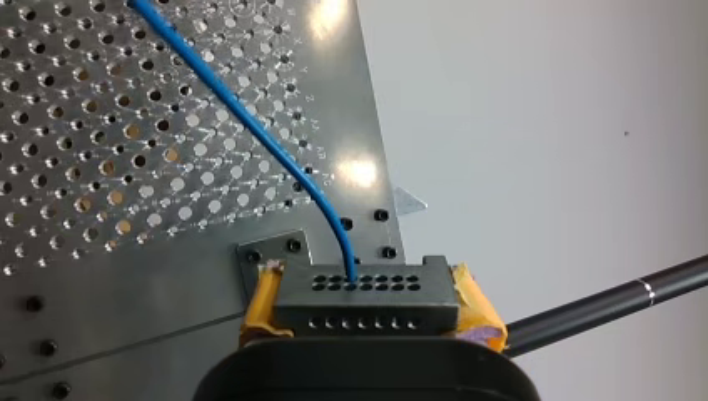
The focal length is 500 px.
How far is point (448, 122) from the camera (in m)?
0.424
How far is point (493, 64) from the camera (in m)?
0.430
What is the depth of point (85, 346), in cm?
33.5
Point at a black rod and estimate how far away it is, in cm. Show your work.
Position in the image: (593, 311)
Edges: (601, 292), (611, 320)
Size in pixels = √((611 − 601)² + (320 − 292)²) = 30 px
Physical size ≈ 2.8 cm
Depth = focal length × physical size / size in pixels = 500 × 2.8 / 30 = 46.7 cm
